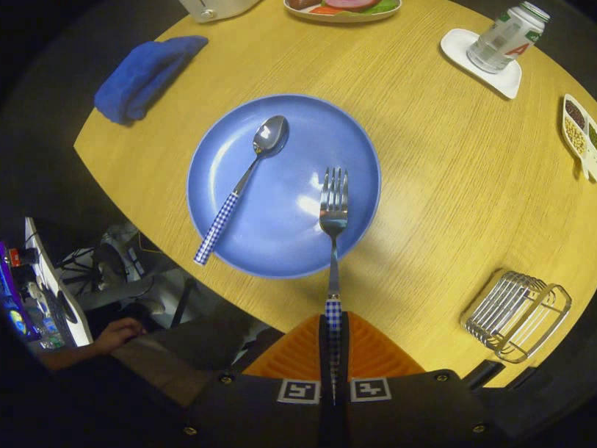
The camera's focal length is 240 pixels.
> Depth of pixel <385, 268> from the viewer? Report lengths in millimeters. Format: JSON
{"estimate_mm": 242}
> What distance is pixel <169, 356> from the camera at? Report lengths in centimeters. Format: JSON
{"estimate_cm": 29.2}
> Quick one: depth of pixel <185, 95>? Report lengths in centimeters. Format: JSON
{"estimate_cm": 27.1}
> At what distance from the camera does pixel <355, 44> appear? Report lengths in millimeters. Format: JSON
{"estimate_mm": 235}
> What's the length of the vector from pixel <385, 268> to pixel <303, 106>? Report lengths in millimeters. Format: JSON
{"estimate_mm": 218}
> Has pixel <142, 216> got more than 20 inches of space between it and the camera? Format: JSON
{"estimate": false}
